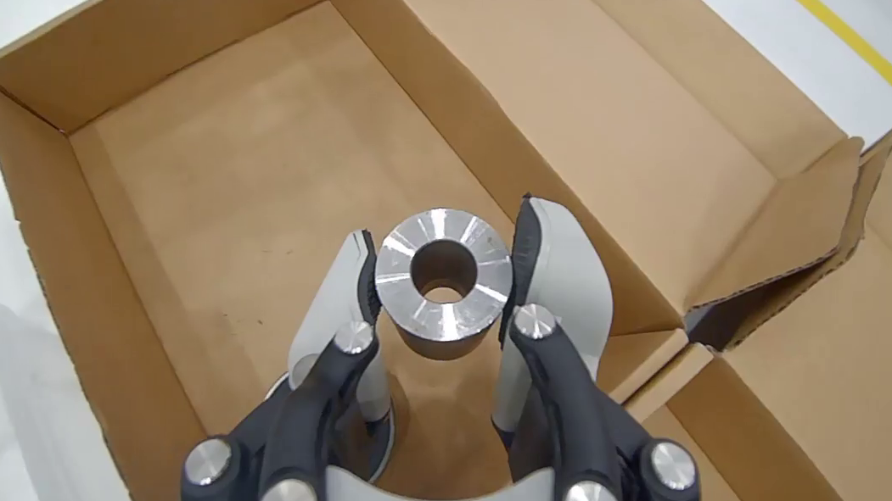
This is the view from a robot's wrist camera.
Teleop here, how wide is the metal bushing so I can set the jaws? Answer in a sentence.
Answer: The width of the metal bushing is 0.038 metres.
